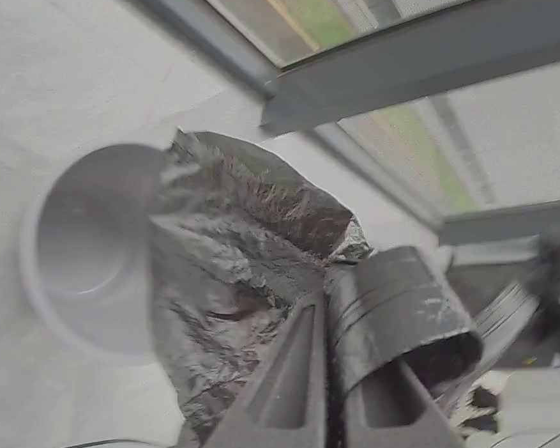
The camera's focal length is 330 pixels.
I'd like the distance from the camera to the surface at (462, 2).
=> approx. 45.5 cm
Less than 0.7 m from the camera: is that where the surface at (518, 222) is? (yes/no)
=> no
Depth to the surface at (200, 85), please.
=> approx. 64.3 cm
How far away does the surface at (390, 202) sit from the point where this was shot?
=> approx. 136.2 cm
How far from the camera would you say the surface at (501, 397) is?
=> approx. 166.6 cm
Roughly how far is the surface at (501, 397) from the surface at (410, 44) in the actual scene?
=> approx. 208.5 cm
